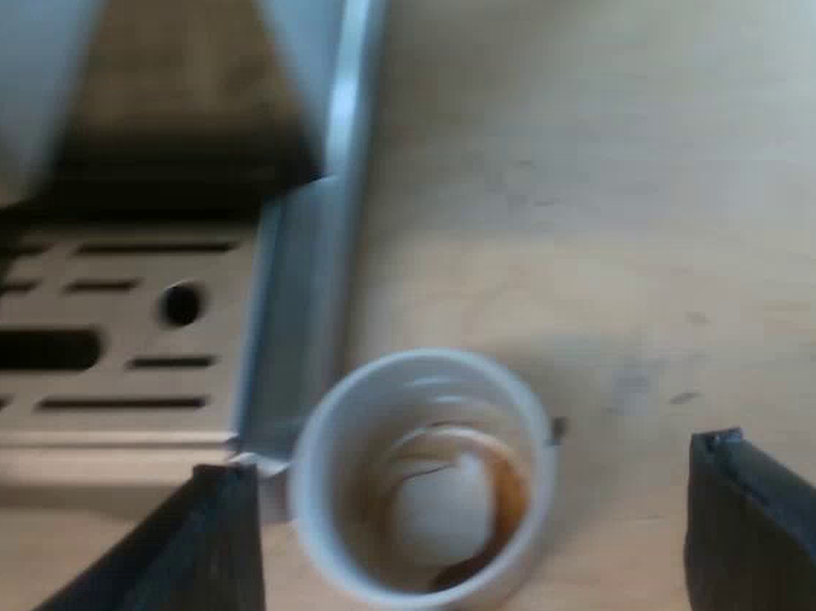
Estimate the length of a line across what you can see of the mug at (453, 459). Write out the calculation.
Real size ≈ 8.8 cm
Edges: (331, 581), (526, 387)
Apparent size = √((526 - 331)² + (581 - 387)²) = 275 px
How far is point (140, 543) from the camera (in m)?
0.088
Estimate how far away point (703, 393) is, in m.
0.383
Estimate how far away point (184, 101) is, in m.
0.331
